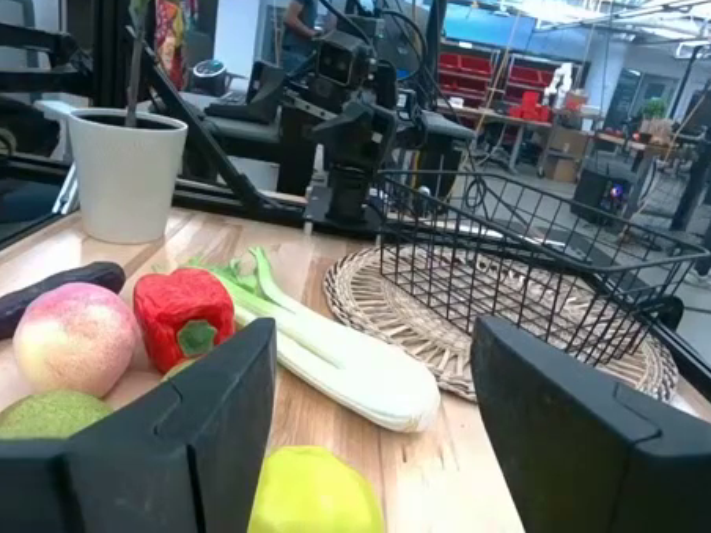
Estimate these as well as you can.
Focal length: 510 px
**Question:** Approach-axis distance from fingertips to the yellow-green fruit near <315, 499>, please. Answer in inches.
**Answer:** About 2.9in.

**Question:** by how far is the yellow-green fruit near <315, 499> above or below the gripper axis in the wrist cam image
Answer in inches.
**Answer:** 4.8in down.

**Question:** left or right of the jaws: the yellow-green fruit near <315, 499>
**Answer:** Left.

